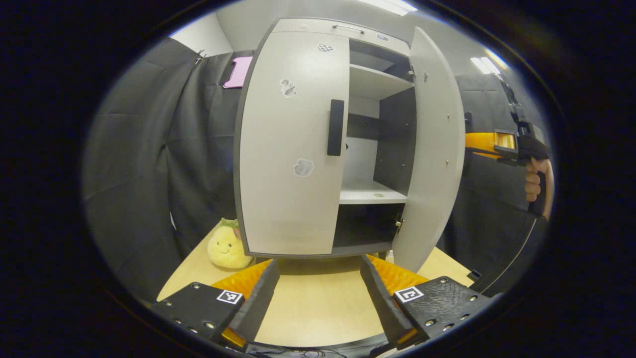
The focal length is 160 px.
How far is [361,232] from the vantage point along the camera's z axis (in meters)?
0.577

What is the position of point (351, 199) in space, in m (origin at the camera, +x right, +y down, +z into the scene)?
(0.098, 0.056, 0.443)

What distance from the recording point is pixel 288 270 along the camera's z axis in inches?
19.12

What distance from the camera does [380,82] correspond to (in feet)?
1.365

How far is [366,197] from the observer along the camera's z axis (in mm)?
469

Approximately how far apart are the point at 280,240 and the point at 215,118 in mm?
821

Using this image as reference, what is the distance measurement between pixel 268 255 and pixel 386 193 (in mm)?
460

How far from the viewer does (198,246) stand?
500 mm

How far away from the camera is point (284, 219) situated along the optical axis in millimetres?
404

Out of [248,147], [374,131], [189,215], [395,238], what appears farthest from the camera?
[189,215]

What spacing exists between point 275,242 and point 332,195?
0.750 feet

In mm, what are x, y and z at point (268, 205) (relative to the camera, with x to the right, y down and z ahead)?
(-123, 69, 387)

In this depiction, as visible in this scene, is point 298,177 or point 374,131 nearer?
point 298,177

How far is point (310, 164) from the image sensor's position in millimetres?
375

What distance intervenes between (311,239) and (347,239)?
0.164 meters

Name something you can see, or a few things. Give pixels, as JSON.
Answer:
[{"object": "tabletop", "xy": [313, 303]}]

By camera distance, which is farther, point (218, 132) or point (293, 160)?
point (218, 132)

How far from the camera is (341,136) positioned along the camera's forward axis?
1.091 ft
